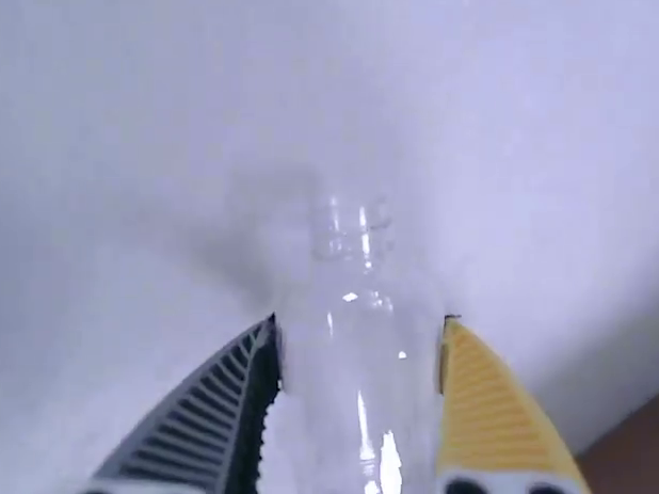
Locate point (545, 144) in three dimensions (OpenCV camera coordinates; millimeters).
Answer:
(64, -31, 145)

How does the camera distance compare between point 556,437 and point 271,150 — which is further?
point 271,150

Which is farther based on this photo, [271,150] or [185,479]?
[271,150]

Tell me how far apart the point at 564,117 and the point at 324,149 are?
7.2cm

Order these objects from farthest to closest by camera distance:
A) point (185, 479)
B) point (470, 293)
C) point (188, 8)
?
point (470, 293) → point (188, 8) → point (185, 479)

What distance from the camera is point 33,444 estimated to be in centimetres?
14.5

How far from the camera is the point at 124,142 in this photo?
5.08 inches

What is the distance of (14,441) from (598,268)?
0.190 metres

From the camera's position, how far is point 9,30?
0.119m

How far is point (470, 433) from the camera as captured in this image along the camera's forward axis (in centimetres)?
8.8

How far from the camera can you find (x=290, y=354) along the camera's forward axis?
136mm

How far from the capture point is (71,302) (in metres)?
0.137

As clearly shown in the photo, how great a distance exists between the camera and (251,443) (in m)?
0.094

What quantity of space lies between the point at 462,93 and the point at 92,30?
0.100m

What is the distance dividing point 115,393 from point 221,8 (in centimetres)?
11.4

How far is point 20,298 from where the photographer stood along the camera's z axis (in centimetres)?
13.5

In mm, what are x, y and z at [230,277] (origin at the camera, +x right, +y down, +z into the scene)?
(-29, 9, 142)

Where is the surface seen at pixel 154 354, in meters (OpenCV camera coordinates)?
(-0.052, 0.032, 0.144)

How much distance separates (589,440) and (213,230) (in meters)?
0.149

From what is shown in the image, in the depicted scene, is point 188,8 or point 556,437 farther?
point 188,8

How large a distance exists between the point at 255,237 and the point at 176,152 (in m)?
0.032

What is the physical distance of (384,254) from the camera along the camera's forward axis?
138 millimetres

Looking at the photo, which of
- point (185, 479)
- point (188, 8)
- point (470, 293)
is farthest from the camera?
point (470, 293)
